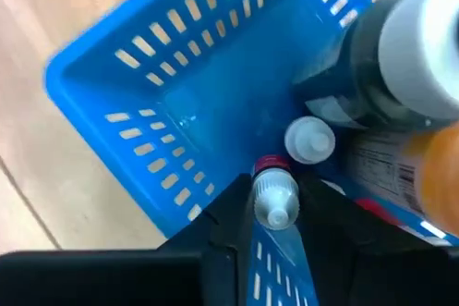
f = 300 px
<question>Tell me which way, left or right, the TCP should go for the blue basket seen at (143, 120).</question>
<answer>left</answer>
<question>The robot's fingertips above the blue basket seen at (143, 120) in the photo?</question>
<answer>no</answer>
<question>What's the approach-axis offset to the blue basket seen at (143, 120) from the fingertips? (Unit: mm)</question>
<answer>18 mm</answer>
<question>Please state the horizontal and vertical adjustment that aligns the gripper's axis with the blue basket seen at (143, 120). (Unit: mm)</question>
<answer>left 53 mm, up 21 mm</answer>
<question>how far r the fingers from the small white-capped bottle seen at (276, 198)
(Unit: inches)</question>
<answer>0.7 in</answer>
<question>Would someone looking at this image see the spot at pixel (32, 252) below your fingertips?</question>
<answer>yes</answer>
